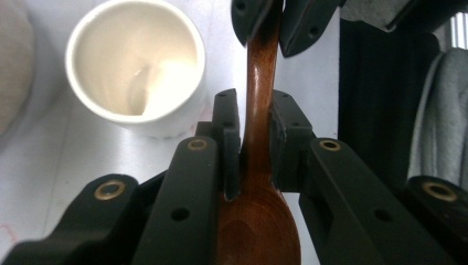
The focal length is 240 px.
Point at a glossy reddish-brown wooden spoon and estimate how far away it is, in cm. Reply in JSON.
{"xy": [257, 110], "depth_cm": 9.7}
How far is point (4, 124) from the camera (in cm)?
14.7
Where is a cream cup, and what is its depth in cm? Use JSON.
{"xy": [136, 66], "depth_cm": 16.8}
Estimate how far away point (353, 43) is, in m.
0.28
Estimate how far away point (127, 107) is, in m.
0.16
